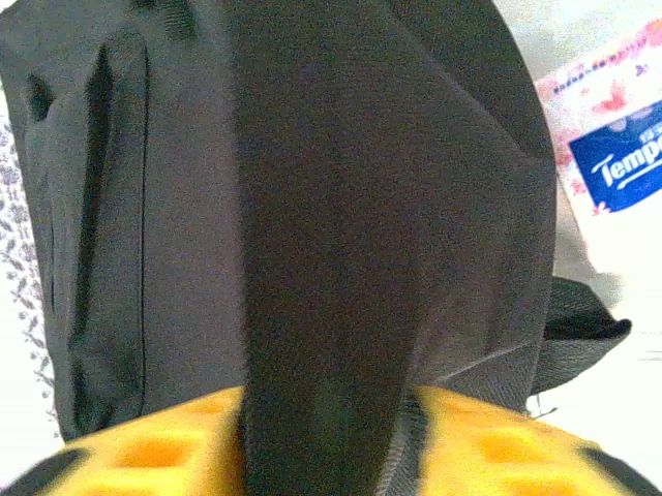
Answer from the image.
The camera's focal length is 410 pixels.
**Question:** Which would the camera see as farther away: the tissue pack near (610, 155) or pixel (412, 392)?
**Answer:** tissue pack near (610, 155)

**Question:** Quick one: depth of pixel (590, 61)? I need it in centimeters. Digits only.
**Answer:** 14

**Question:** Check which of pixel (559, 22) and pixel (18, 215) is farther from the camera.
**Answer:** pixel (18, 215)

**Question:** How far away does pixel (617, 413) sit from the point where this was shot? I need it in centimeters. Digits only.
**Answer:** 18

